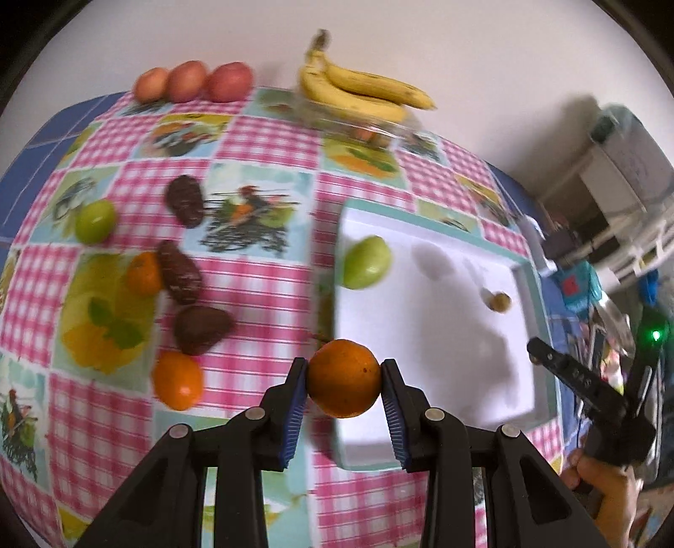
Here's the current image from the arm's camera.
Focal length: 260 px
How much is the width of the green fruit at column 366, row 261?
1.9 in
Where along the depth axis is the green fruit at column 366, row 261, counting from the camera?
7.8 in
